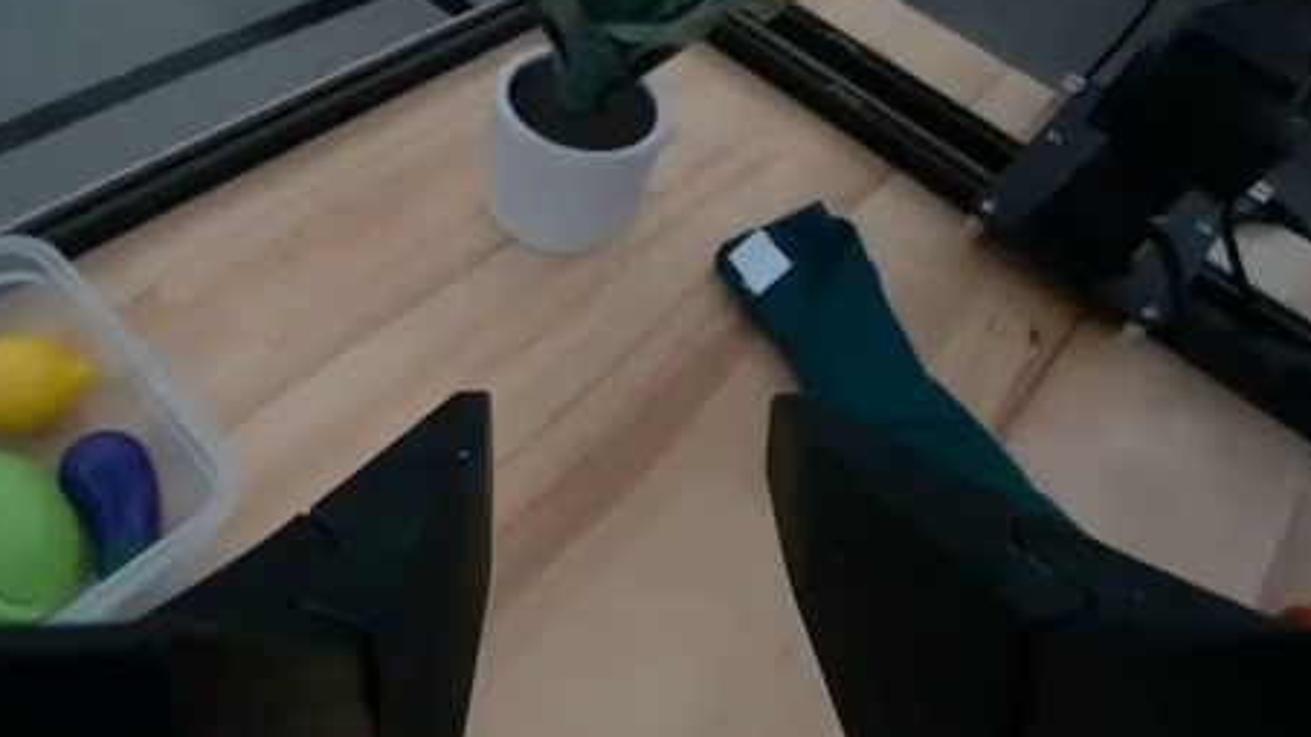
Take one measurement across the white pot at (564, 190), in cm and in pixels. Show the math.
Real span ~ 8.5 cm
Edges: (496, 134), (645, 185)
Span in the image = sqrt((645 - 496)**2 + (185 - 134)**2) = 157 px
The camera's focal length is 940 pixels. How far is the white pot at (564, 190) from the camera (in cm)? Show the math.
Depth = focal length * real span / span in the image = 940 * 8.5 / 157 = 50.9 cm
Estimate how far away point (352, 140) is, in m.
0.566
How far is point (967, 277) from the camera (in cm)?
58.0
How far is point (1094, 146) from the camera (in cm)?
61.4
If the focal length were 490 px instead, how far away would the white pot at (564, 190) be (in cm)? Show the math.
Depth = focal length * real span / span in the image = 490 * 8.5 / 157 = 26.5 cm
